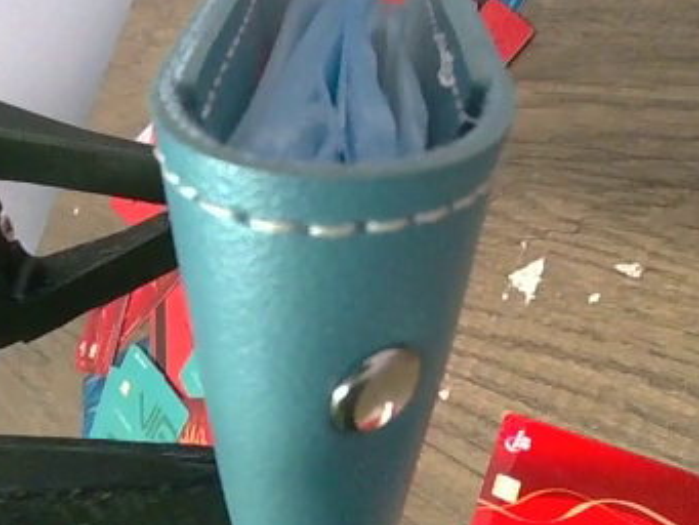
closer: pixel <60, 450> or pixel <656, 134>: pixel <60, 450>
pixel <308, 17> observed depth (inches): 2.9
pixel <646, 107> depth (inches): 12.2
pixel <167, 407> distance to camera (inches): 18.4
measured depth of pixel <661, 433> (inches): 10.5
estimated 3D distance, pixel <646, 107> to pixel <308, 17> (inches): 10.4
